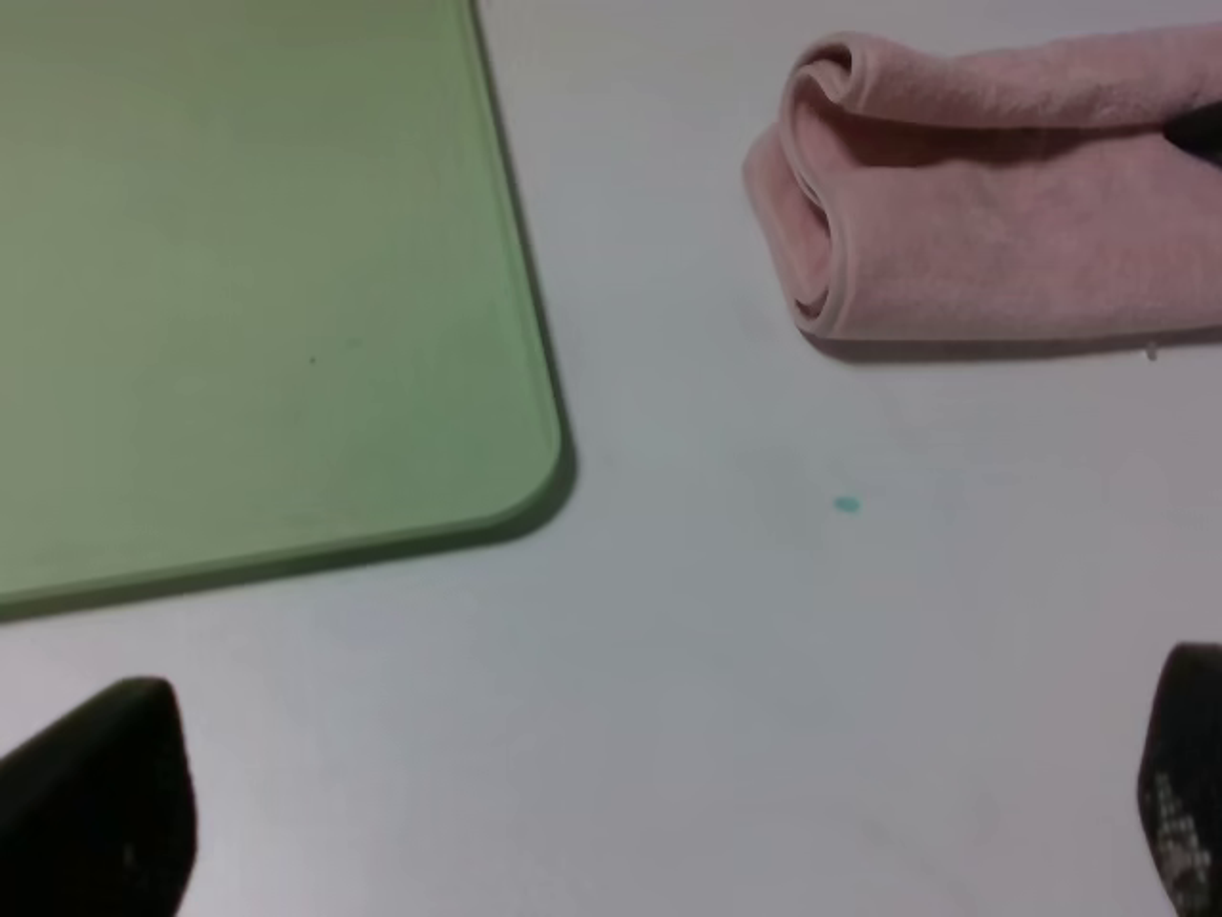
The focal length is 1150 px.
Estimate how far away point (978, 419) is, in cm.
37.7
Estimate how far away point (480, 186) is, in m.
0.414
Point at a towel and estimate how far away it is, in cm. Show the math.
Position in the image: (995, 195)
Opposite edges: (981, 53), (990, 340)
Apparent span = sqrt((990 - 981)^2 + (340 - 53)^2) = 287 px
Actual span: about 9.6 cm
Distance = focal length * actual span / apparent span = 1150 * 9.6 / 287 = 38.5 cm
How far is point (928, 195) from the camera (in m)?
0.383
